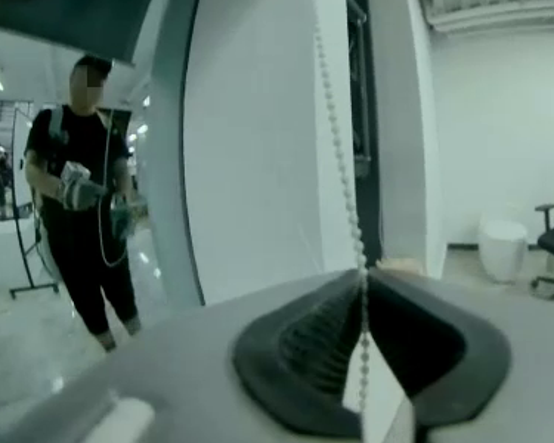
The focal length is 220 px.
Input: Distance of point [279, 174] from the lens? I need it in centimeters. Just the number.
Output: 27.8
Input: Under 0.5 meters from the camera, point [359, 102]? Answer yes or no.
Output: no
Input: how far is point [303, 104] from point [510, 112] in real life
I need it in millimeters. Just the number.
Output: 2390
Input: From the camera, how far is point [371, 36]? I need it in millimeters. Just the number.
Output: 771
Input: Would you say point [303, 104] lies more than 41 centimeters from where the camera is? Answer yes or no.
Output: no
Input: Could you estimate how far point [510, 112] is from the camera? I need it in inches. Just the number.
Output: 43.9
